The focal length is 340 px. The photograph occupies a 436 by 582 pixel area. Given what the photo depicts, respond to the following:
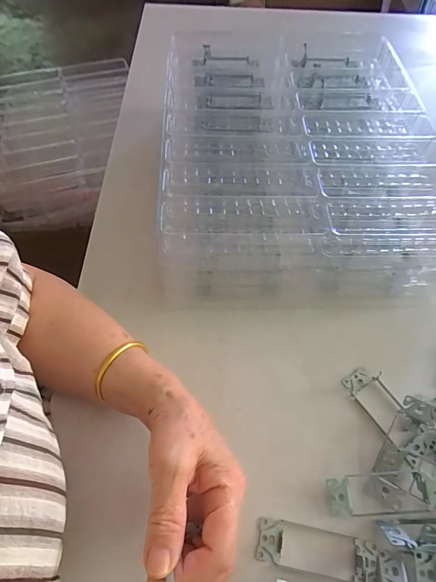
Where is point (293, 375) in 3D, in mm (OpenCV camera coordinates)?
(86, 97, 378)

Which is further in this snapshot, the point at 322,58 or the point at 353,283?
the point at 322,58

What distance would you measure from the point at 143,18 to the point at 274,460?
1055mm

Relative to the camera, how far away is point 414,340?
1.305 feet

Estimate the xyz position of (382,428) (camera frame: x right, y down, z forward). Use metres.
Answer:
(0.172, 0.145, 0.339)

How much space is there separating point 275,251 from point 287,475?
8.89 inches

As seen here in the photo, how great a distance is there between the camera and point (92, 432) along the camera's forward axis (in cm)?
34.5

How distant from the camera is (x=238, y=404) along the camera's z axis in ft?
1.191

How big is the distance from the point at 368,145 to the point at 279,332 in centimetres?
26.9

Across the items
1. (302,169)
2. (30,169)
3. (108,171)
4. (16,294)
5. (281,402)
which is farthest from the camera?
(30,169)

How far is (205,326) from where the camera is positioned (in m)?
0.415

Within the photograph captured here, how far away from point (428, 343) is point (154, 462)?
34.6 cm

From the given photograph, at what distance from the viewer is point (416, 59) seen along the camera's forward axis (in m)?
0.738

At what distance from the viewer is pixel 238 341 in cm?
40.5

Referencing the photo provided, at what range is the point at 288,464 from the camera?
12.83 inches

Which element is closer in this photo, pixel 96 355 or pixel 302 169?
pixel 96 355

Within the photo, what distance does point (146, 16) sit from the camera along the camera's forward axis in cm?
91.1

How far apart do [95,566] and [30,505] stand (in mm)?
150

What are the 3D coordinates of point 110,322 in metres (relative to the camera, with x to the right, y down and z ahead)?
(-0.108, 0.033, 0.347)

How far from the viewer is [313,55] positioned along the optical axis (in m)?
0.570

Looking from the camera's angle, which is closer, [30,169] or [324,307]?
[324,307]

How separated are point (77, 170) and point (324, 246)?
59.5 centimetres

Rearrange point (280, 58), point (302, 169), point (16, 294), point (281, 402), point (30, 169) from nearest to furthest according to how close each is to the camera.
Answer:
point (16, 294)
point (281, 402)
point (302, 169)
point (280, 58)
point (30, 169)
